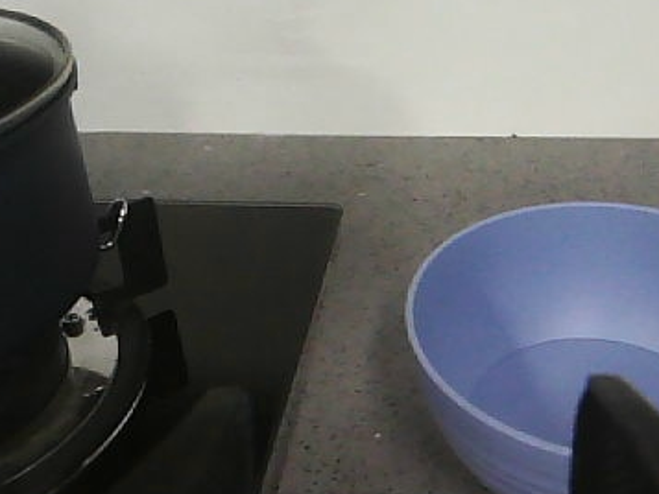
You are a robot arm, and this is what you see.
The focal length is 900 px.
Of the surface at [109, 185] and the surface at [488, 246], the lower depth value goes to the surface at [488, 246].
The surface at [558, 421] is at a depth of 36.3 centimetres.
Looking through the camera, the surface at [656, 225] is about 37.2 centimetres away.
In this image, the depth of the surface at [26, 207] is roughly 30.4 centimetres.
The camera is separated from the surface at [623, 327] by 39.3 centimetres.
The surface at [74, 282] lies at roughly 33.3 centimetres from the camera.
